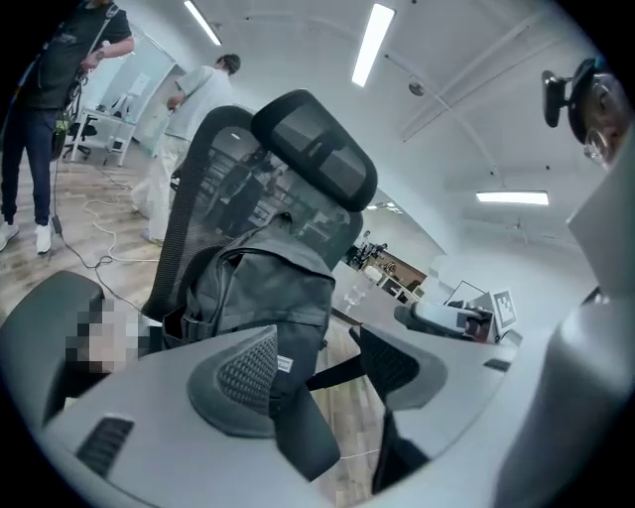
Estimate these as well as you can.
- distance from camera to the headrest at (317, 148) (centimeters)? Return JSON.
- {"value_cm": 32.2}
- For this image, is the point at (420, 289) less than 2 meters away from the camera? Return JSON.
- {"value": false}
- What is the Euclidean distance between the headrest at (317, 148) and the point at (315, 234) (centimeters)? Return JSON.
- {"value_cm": 23.1}
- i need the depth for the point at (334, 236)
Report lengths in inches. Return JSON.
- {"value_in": 18.5}
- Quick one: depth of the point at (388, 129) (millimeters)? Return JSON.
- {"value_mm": 2482}
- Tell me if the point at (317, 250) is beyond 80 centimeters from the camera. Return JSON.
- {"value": false}
